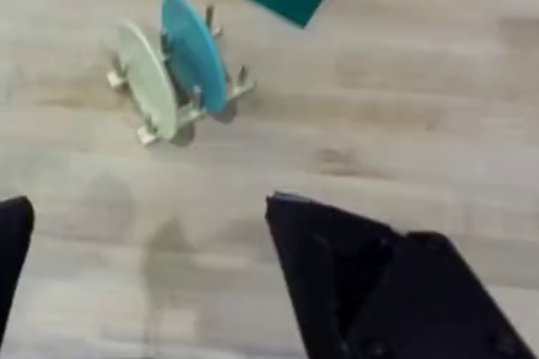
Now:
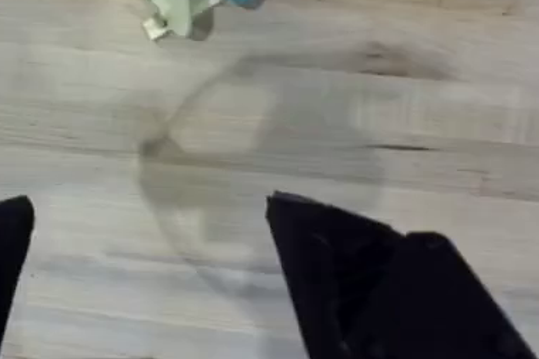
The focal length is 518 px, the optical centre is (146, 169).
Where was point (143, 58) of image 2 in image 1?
[136, 160]
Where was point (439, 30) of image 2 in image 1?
[378, 140]
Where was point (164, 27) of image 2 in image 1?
[154, 134]
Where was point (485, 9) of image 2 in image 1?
[413, 124]
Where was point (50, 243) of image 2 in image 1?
[47, 325]
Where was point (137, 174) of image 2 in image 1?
[129, 260]
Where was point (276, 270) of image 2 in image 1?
[257, 352]
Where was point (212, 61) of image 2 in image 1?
[194, 163]
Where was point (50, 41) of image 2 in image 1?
[57, 146]
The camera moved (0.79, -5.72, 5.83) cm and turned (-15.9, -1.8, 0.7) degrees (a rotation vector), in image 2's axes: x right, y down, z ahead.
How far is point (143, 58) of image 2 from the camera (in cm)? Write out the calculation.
Same point in image 1: (136, 160)
Lens distortion: small
With the camera's turn undone = (136, 160) rotated by (15.9, 1.8, -0.7) degrees = (151, 12)
Shift in y = 12 - 58 = -46 px
Pixels from centre = 12 - 169 = -157 px
Depth = (focal length × move down - pixels from centre × move ahead) / shift = (518 × (-5.72) - (-157) × 5.83) / (-46) = (-2962.96 - (-915.31)) / (-46) = -2047.65 / (-46) = 44.5 cm
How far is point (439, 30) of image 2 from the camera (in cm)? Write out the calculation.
Same point in image 1: (378, 140)
Lens distortion: small
With the camera's turn undone = (378, 140) rotated by (15.9, 1.8, -0.7) degrees = (411, -15)
Shift in y = -15 - 30 = -45 px
Pixels from centre = -15 - 169 = -184 px
Depth = (focal length × move down - pixels from centre × move ahead) / shift = (518 × (-5.72) - (-184) × 5.83) / (-45) = (-2962.96 - (-1072.72)) / (-45) = -1890.24 / (-45) = 42.0 cm
